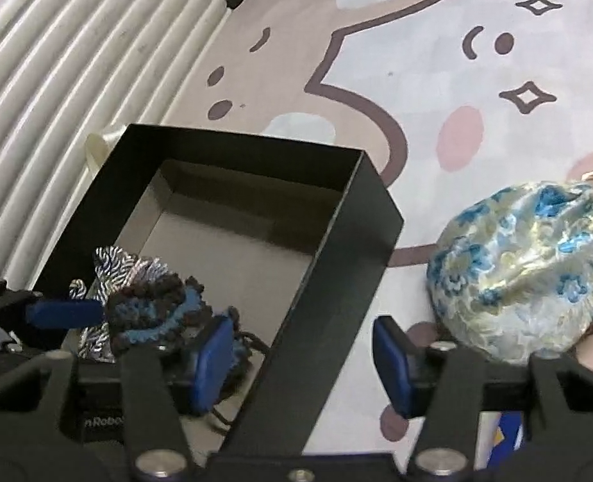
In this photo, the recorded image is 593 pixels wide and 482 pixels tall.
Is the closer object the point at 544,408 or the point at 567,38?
the point at 544,408

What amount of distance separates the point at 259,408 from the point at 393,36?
0.964 ft

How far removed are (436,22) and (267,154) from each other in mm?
188

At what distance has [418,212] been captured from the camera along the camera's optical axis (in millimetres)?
270

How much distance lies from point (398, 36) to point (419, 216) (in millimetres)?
165

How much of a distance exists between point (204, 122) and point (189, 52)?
0.10 m

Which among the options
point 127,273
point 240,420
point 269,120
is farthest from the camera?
point 269,120

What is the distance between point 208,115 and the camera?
403mm

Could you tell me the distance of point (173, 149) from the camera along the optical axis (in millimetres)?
333

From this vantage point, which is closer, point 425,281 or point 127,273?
point 425,281

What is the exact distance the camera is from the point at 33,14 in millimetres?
292

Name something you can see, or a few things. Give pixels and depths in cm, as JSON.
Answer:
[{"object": "blue floral pouch", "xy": [526, 270], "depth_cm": 19.7}]

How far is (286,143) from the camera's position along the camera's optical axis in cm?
24.6

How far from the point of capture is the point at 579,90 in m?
0.26

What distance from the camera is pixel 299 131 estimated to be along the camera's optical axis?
1.125 feet

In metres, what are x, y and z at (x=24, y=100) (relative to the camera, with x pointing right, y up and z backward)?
(-0.205, 0.101, -0.305)

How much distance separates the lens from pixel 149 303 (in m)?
0.27

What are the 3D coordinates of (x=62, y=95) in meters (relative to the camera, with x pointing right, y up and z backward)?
(-0.187, 0.112, -0.333)
